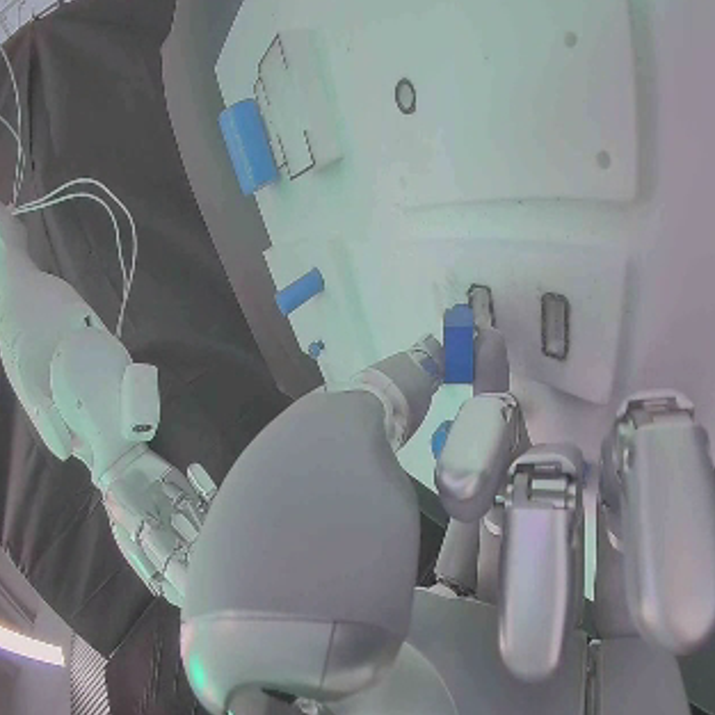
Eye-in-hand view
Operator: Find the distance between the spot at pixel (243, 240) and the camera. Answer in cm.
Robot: ~45.8 centimetres
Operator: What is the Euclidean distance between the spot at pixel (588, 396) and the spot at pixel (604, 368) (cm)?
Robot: ~1.4 centimetres
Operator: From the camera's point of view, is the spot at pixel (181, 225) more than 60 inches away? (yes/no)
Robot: no
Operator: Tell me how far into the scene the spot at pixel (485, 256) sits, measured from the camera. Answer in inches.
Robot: ~4.8 inches
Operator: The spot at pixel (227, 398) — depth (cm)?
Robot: ~126.2 centimetres
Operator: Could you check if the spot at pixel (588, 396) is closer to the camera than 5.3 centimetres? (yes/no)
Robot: no
